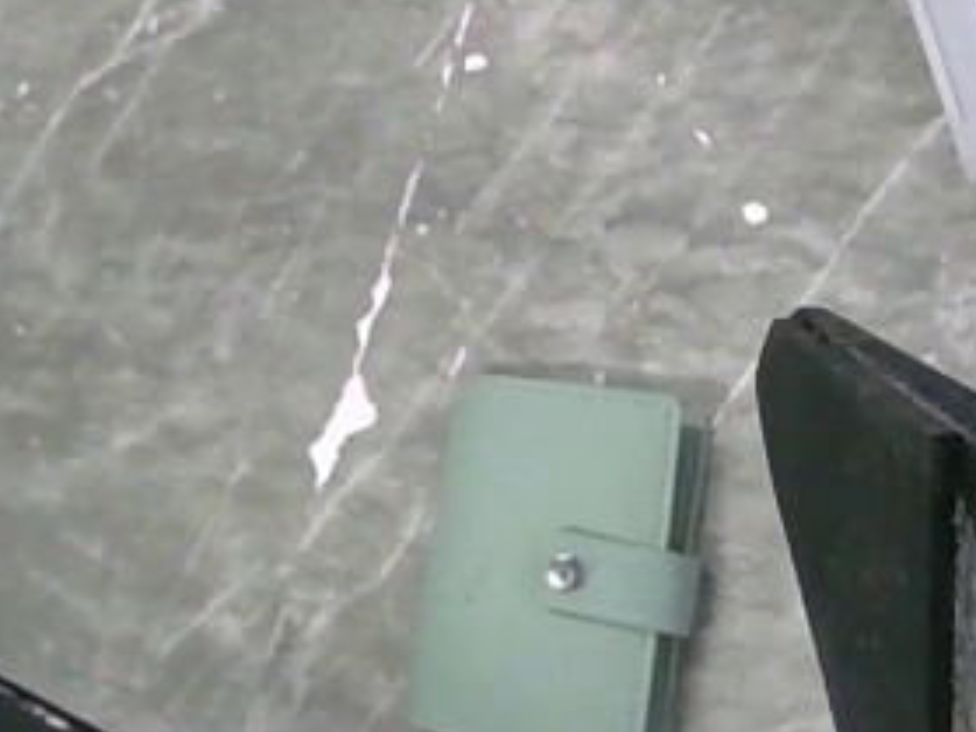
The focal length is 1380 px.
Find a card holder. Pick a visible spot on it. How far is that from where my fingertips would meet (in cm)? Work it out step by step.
Where the fingertips would meet: pixel (378, 325), depth ≈ 14.9 cm
Card holder: pixel (564, 572), depth ≈ 38.6 cm
Ahead = object depth − fingertip depth = 38.6 − 14.9 = 23.7 cm
Right of the fingertips ≈ 4.7 cm
Down from the fingertips ≈ 9.6 cm
Distance = √(ahead² + right² + down²) = √(23.7² + 4.7² + 9.6²) = 26.0 cm
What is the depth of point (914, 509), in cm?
10.4
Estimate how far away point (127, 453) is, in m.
0.495
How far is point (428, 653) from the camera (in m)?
0.408
